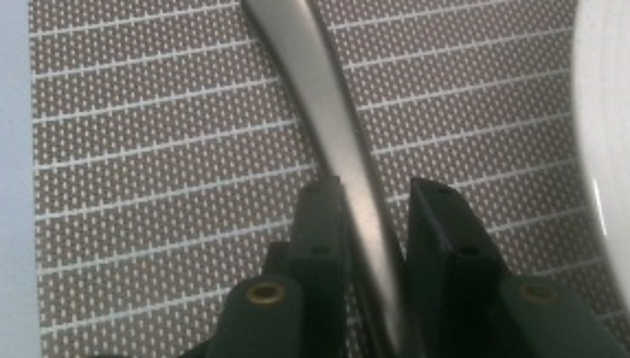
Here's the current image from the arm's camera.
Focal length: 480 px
Prompt: Compute the depth of point column 462, row 179 in camera coordinates. Use centimetres. Answer in a sentence.
Response: Point column 462, row 179 appears at a camera distance of 11.6 cm.

Prompt: Determine whether point column 587, row 16 is positioned farther from the camera than the silver utensil handle at column 325, row 110.
Response: Nope.

Prompt: Tell me the distance from the viewpoint to the striped placemat at column 150, row 146. Use centimetres. Answer in a sentence.
Response: By my estimate, the striped placemat at column 150, row 146 is 11.7 cm from the camera.

